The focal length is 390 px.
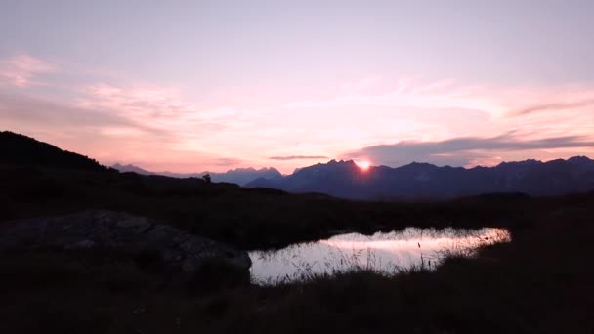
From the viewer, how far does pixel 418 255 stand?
1992 cm

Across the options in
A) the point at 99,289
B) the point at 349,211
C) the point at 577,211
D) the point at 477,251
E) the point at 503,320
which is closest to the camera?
the point at 503,320

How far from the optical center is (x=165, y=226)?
1952cm

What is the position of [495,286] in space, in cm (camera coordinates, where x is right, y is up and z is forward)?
(490, -295, 962)

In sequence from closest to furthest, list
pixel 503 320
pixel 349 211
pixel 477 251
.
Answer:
pixel 503 320 → pixel 477 251 → pixel 349 211

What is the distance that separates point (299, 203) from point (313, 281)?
28914 millimetres

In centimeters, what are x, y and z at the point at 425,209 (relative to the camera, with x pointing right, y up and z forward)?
(1349, -446, 4100)

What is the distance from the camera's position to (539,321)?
7.71 meters

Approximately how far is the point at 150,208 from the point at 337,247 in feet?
49.1

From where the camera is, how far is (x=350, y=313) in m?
7.96

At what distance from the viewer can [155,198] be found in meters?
35.5

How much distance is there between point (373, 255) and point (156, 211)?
1729 cm

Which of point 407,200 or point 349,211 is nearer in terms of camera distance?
point 349,211

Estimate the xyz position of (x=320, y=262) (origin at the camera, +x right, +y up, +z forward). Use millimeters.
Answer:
(1148, -4570, 18734)

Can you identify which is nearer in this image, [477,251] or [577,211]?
[477,251]

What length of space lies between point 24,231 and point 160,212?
1118 centimetres

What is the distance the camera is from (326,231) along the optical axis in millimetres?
31422

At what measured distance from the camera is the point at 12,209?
23.1m

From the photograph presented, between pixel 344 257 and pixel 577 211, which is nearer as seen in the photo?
pixel 344 257

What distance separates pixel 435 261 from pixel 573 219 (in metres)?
11.0

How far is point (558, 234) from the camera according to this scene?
17750 millimetres

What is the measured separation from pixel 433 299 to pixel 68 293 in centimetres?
922

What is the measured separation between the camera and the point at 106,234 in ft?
58.6
